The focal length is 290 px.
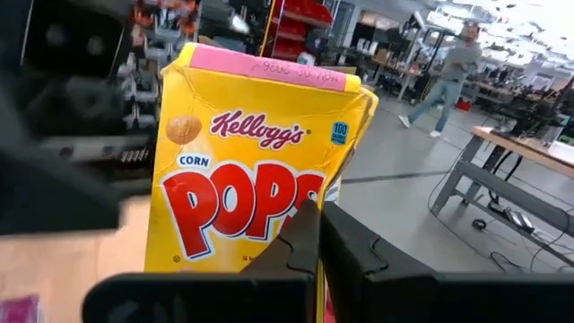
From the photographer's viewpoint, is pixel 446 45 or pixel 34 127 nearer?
pixel 34 127

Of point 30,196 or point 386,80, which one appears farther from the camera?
point 386,80

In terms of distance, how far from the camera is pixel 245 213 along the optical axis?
107 millimetres

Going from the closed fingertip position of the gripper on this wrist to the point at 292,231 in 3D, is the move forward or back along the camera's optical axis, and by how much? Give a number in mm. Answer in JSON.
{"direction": "back", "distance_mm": 30}

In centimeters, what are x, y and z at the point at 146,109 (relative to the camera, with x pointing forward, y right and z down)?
(196.2, -95.9, -35.7)

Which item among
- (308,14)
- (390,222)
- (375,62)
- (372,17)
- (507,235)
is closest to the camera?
(390,222)

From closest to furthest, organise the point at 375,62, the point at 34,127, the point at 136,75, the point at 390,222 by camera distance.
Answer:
the point at 34,127, the point at 136,75, the point at 390,222, the point at 375,62

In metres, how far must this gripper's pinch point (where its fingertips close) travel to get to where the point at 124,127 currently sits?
0.133

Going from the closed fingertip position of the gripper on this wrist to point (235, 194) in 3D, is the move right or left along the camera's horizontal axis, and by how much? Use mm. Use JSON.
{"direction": "left", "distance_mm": 30}

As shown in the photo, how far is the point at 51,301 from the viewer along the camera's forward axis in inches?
14.17

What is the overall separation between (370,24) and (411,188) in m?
3.387

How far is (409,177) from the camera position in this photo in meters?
3.064

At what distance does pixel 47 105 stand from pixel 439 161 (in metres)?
4.095

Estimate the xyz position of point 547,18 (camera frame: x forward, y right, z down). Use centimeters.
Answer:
(466.8, 417.1, -232.3)

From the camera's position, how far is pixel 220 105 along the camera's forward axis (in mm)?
108

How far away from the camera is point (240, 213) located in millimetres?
107

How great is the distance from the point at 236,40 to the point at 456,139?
4.125m

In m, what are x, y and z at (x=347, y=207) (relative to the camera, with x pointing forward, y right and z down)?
(2.249, 0.456, 0.347)

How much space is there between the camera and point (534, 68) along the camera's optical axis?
4.864m

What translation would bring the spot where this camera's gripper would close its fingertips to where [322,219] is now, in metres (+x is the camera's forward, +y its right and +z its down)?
(-0.018, 0.000, -0.001)

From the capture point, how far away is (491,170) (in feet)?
7.985

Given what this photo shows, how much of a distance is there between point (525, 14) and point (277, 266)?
261.92 inches

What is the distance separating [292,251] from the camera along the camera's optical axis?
2.64 inches

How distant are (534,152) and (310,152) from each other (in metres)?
2.361

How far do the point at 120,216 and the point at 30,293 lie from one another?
1.337 ft

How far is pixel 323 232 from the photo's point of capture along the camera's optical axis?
3.50 inches
